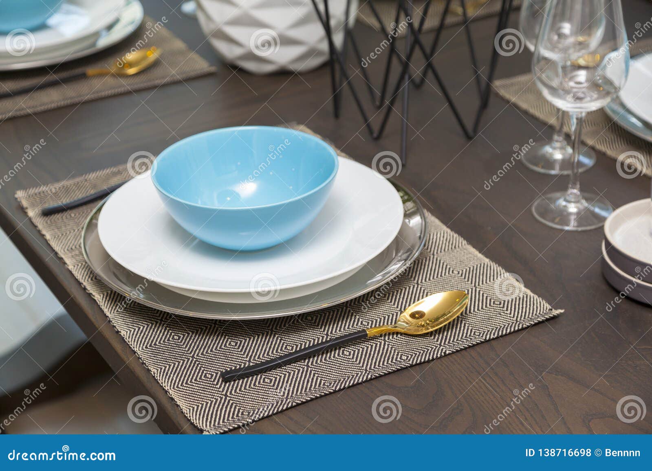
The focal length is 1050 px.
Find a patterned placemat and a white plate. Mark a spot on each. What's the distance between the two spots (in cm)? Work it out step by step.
Patterned placemat: pixel (258, 341), depth: about 84.1 cm
White plate: pixel (259, 270), depth: about 85.5 cm
Offset in the image plane: about 5.6 cm
Depth offset = 85.5 - 84.1 = 1.4 cm
Distance = sqrt(offset in the image plane^2 + depth offset^2) = sqrt(5.6^2 + 1.4^2) = 5.8 cm
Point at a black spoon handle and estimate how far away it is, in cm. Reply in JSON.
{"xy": [291, 356], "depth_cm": 81.7}
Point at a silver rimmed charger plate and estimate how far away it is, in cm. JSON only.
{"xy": [261, 309], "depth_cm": 82.9}
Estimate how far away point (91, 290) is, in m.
0.90
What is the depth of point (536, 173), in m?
1.10
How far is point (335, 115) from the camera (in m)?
1.25
